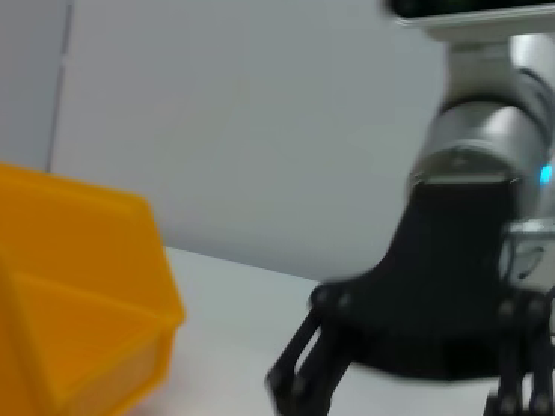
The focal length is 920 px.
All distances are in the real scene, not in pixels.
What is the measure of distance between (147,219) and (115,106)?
40.5 centimetres

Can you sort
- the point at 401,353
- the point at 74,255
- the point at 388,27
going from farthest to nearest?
the point at 388,27, the point at 74,255, the point at 401,353

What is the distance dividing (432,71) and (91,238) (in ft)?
1.39

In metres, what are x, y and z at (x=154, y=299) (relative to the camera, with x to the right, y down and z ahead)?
(-0.069, 0.051, 0.519)

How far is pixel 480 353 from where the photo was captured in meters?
0.36

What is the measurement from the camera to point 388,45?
2.758ft

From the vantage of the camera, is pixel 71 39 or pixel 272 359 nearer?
pixel 272 359

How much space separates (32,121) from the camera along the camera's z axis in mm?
863

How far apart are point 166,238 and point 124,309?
1.297 feet

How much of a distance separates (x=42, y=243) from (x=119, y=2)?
1.335 ft

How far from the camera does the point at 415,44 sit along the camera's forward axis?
835mm

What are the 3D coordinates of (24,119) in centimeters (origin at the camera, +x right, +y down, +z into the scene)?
(-23.6, -8.2, 84.8)

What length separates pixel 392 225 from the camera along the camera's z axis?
870mm

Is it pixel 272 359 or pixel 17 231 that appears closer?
pixel 17 231

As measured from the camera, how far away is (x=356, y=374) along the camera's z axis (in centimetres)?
65.1

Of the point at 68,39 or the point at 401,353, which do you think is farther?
the point at 68,39

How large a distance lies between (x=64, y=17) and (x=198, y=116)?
162mm

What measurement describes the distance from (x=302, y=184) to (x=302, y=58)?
4.75 inches

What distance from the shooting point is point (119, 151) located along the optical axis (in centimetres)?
90.4

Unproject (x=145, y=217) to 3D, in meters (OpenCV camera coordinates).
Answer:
(-0.074, 0.006, 0.515)

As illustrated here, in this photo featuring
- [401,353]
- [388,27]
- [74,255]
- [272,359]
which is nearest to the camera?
[401,353]

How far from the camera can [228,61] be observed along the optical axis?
0.87m

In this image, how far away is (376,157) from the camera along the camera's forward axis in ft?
2.82
